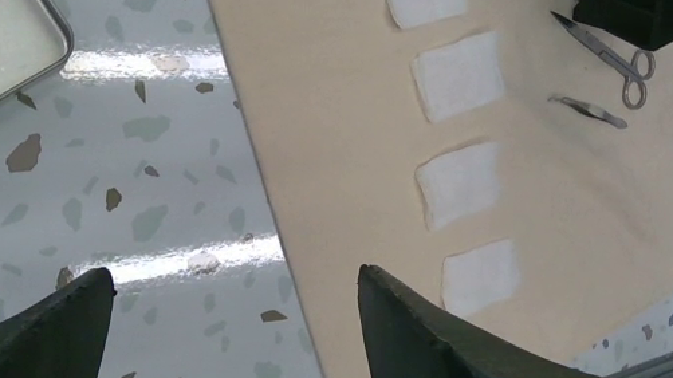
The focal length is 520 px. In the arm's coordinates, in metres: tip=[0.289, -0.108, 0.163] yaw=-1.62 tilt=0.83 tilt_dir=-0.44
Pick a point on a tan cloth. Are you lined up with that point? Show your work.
Tan cloth: at (591, 208)
Spot straight below the gripper: (140, 206)
Gap right in the image ≈ 0.375 m
Gap up in the image ≈ -0.021 m
Image right, in the arm's axes = (cos(yaw), sin(yaw)) = (cos(-1.62), sin(-1.62)) = (-0.049, -0.999)
Image up, in the arm's axes = (-sin(yaw), cos(yaw)) = (0.999, -0.049)
Move = gap right × image right + gap up × image up = 0.375 × (-0.049, -0.999) + (-0.021) × (0.999, -0.049) = (-0.039, -0.374) m
Target = tip + move = (0.289, -0.108) + (-0.039, -0.374) = (0.250, -0.482) m
Distance to move = √((-0.039)² + (-0.374)²) = 0.376 m
Lined up (within 0.02 m)? 0.376 ≥ 0.02, so no
